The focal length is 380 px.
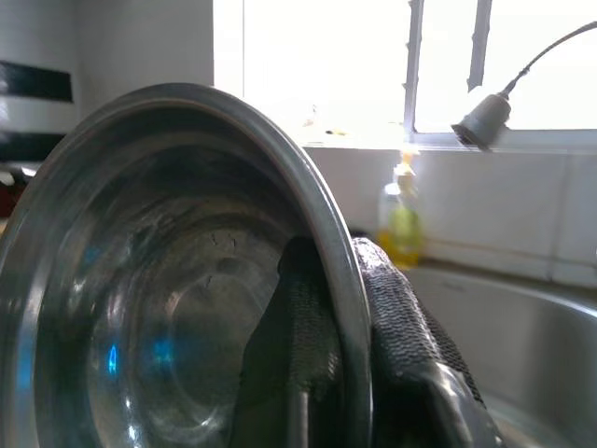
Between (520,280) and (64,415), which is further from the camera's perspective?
(520,280)

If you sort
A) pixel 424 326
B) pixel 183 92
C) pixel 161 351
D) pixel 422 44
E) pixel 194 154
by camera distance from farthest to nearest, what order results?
pixel 422 44
pixel 161 351
pixel 194 154
pixel 183 92
pixel 424 326

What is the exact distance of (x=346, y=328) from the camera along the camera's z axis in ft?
0.206

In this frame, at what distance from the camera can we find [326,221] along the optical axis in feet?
0.223

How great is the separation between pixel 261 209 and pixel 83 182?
0.206 ft

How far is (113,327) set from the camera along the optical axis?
0.477ft

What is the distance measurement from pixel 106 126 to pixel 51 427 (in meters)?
0.103

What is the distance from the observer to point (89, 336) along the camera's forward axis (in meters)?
0.143

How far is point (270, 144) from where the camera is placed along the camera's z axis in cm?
7.5

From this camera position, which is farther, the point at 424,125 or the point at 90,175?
the point at 424,125

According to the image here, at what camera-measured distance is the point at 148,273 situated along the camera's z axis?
14.7 cm

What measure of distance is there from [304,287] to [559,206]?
56.7 cm

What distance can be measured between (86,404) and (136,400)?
0.057 feet

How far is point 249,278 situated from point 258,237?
1.5cm

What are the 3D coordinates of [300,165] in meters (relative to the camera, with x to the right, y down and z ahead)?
(0.000, -0.010, 0.072)

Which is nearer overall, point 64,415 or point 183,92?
point 183,92

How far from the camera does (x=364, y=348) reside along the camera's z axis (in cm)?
6.2

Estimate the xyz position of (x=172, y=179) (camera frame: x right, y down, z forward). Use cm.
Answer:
(-4.4, -1.4, 13.3)

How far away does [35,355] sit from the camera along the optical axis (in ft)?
0.434

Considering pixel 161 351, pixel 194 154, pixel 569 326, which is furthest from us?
pixel 569 326

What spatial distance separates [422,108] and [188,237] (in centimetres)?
65.6

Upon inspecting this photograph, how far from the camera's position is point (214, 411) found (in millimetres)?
131

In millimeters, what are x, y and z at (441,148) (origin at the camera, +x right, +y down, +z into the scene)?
(224, -109, 591)
